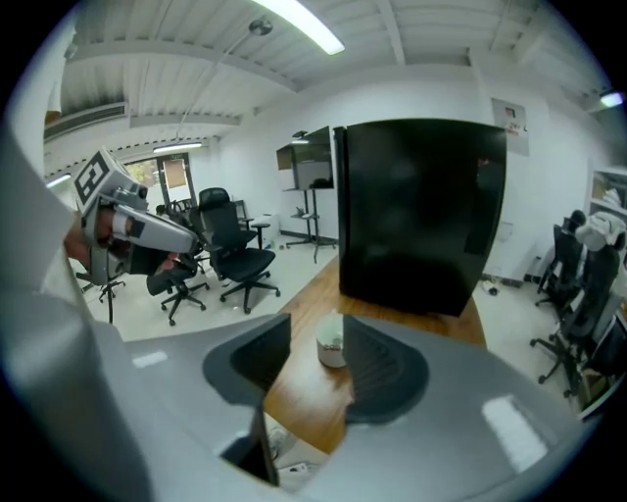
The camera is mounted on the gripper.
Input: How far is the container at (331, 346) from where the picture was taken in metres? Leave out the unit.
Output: 0.23
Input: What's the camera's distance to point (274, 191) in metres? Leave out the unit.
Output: 2.88
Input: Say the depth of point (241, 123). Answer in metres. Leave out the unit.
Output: 2.71
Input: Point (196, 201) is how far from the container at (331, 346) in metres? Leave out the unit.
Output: 5.45
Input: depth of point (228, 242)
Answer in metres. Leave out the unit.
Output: 1.41
